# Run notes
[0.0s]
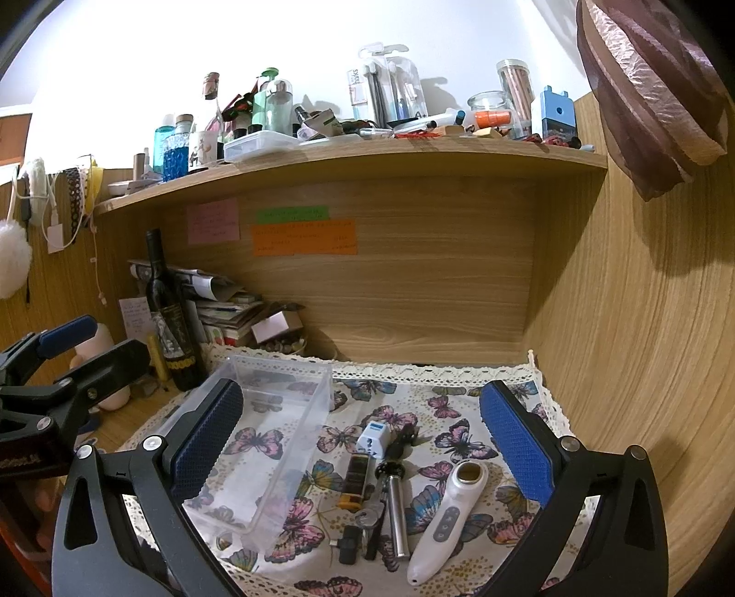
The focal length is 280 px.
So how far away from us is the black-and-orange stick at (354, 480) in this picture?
10.7 inches
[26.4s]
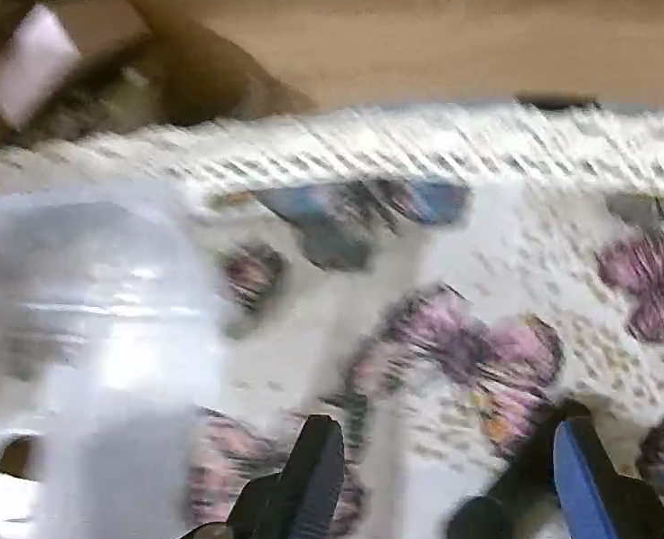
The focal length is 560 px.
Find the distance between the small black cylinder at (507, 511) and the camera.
5.7 inches
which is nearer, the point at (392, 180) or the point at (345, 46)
the point at (392, 180)
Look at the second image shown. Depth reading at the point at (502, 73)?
11.4 inches
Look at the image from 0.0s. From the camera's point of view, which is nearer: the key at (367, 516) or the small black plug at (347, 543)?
the small black plug
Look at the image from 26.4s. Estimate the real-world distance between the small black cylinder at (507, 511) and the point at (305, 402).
3.1 inches
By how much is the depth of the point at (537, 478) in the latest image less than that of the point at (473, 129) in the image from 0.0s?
3.0 inches
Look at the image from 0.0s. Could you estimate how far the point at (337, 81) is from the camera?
16.0 inches
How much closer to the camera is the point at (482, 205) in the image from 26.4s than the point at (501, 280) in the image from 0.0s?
9.1 inches
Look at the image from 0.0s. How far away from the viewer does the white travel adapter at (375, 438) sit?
11.9 inches
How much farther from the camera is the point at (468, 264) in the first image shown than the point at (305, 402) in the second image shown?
10.7 inches
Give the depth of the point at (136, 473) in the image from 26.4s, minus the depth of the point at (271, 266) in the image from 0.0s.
-13.6 inches
